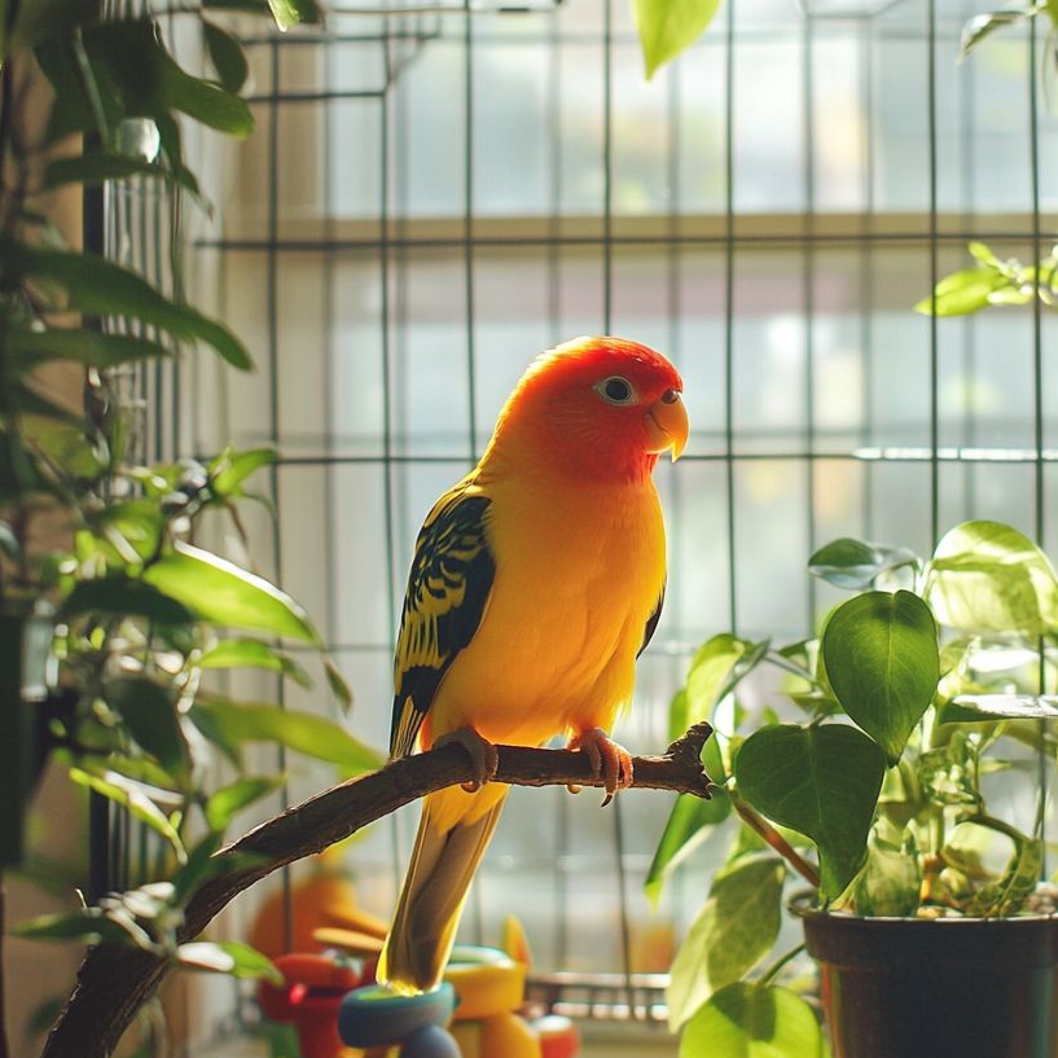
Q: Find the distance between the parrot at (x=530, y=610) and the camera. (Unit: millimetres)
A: 846
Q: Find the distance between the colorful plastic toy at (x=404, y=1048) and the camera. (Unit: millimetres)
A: 893
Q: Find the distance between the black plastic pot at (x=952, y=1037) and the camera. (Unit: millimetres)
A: 839
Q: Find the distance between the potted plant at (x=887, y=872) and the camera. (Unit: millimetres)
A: 857
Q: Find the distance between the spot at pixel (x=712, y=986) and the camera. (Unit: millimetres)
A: 894
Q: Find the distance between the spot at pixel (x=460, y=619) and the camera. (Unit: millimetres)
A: 846
